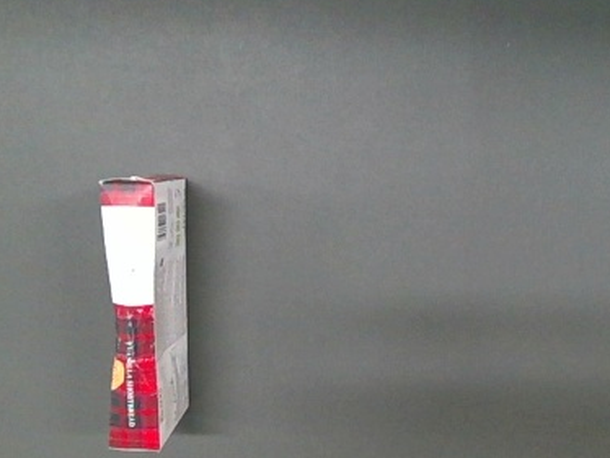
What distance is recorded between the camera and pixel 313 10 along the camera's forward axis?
521mm

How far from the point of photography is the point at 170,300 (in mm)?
494

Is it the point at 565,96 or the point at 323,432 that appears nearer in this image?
the point at 565,96

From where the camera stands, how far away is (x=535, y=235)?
1.735ft

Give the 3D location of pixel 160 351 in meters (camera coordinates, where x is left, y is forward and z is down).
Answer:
(0.108, 0.472, 0.092)

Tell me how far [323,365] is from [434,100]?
0.798 feet

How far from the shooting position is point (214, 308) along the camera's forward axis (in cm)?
55.0

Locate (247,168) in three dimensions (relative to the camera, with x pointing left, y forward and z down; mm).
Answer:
(47, 535, -49)

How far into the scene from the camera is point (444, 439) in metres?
0.551

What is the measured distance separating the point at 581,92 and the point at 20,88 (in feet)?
1.493

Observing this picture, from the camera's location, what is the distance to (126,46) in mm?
531

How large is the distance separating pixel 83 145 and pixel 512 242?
14.40 inches

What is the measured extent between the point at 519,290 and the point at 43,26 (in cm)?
44.6

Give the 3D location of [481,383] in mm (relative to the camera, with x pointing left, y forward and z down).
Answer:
(-158, 544, 138)

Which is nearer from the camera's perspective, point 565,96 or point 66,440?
point 565,96

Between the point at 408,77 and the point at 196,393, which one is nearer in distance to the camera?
the point at 408,77

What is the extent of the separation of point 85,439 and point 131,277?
0.211 metres

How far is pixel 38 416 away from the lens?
0.566 m

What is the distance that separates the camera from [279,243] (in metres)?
0.541

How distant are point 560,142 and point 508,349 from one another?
18.1cm

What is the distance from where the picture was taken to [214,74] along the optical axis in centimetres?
52.9
